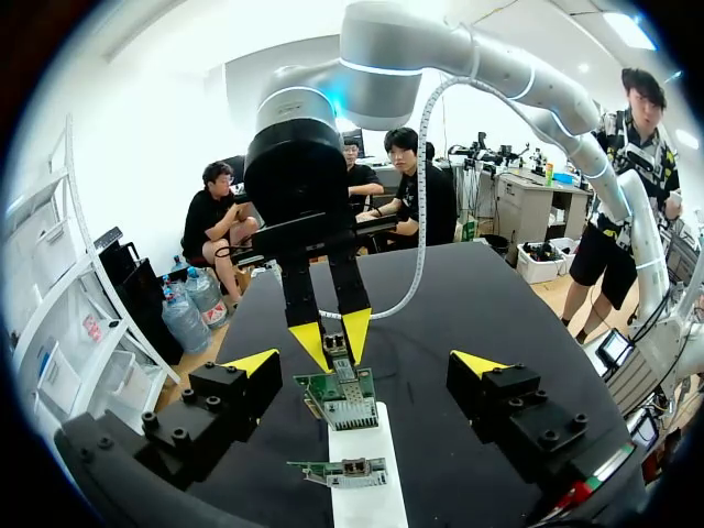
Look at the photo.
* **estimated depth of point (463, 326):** 0.38 metres
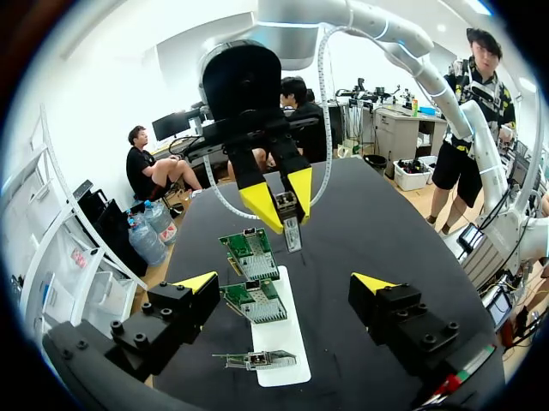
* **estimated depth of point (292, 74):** 2.11 metres
